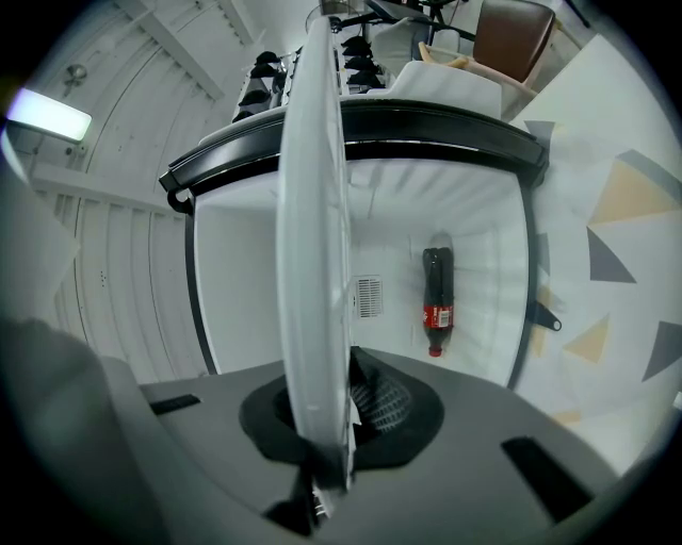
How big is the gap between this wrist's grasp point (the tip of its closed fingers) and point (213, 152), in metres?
0.210

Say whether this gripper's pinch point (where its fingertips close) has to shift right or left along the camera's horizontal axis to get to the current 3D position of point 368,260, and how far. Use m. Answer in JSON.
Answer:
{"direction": "right", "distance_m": 0.058}

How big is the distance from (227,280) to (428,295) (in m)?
0.353

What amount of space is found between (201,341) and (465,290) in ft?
1.395

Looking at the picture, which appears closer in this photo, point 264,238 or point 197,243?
point 197,243

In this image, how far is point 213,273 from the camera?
0.591 feet

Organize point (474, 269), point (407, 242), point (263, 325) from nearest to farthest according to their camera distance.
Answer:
point (474, 269), point (263, 325), point (407, 242)

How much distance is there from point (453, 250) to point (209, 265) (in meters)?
0.406

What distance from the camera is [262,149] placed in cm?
11.6

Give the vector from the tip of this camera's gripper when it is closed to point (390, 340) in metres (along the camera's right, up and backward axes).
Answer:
(0.113, -0.104, -0.242)

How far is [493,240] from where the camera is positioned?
0.180 metres

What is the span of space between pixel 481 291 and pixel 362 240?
24.1 centimetres

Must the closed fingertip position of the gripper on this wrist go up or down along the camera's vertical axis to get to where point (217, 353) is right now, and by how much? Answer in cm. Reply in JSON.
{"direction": "down", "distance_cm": 5.7}

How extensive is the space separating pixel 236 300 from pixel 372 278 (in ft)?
0.859

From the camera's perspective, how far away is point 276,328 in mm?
308

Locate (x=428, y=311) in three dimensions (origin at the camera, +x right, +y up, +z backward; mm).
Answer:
(170, -79, -298)

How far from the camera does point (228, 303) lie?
20.2 cm

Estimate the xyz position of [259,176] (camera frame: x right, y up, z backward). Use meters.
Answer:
(-0.087, 0.098, -0.140)

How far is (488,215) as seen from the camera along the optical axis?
178mm

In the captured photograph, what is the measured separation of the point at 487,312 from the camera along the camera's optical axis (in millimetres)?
198

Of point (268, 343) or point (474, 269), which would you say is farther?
point (268, 343)

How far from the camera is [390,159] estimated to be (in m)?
0.132

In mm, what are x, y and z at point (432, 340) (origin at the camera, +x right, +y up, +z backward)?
(190, -148, -310)

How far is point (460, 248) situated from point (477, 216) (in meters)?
0.076

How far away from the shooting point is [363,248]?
0.340 metres

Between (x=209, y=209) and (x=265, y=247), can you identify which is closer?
(x=209, y=209)

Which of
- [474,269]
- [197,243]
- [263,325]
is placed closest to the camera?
[197,243]
